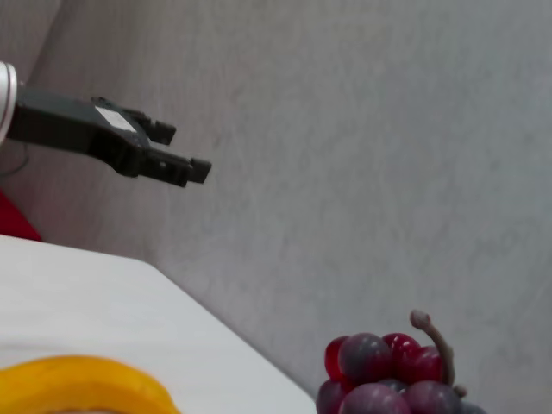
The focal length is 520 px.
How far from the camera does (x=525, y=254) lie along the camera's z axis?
21.48 inches

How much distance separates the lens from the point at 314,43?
0.812 meters

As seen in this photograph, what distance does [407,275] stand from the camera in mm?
623

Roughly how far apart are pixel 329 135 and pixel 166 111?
1.335ft

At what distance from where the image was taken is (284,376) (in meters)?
0.670

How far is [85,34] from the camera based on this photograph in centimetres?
131.4

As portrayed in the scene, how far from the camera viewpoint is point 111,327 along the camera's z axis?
61.2 centimetres

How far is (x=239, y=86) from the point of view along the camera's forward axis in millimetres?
899

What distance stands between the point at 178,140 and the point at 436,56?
49.7 cm

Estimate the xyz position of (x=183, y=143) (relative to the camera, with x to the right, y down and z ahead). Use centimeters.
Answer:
(-18.1, -11.9, 96.0)

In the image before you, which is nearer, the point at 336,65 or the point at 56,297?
the point at 56,297

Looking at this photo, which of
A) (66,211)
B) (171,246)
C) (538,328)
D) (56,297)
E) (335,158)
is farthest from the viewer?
(66,211)

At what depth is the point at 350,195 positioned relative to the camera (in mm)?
700

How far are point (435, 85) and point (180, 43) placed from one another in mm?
576

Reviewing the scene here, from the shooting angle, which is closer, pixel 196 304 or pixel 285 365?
pixel 285 365

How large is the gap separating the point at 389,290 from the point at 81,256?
47.1 centimetres

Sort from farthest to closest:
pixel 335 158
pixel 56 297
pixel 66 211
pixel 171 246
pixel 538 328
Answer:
pixel 66 211
pixel 171 246
pixel 335 158
pixel 56 297
pixel 538 328

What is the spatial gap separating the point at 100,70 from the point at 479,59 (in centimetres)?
89.7

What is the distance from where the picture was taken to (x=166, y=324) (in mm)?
681

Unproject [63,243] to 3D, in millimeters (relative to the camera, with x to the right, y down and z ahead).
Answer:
(-473, 77, 1140)

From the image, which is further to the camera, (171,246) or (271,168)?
(171,246)

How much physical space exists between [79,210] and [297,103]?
1.930 ft

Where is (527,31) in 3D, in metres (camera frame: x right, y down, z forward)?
(0.280, -0.202, 0.602)
